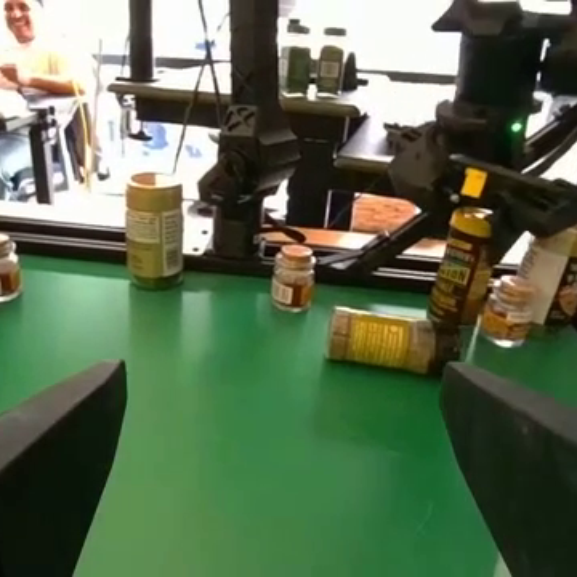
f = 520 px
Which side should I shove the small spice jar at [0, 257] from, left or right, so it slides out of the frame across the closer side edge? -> Right.
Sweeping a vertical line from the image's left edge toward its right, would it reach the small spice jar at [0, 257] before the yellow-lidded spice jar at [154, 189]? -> Yes.
